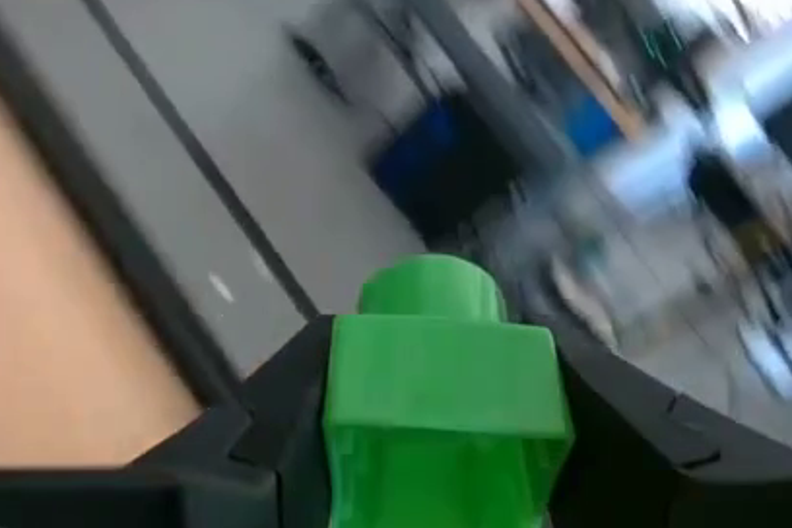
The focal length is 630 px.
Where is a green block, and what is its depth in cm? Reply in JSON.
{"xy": [435, 414], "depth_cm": 7.5}
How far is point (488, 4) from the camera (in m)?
2.970
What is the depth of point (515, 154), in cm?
221.2
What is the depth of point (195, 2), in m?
2.301
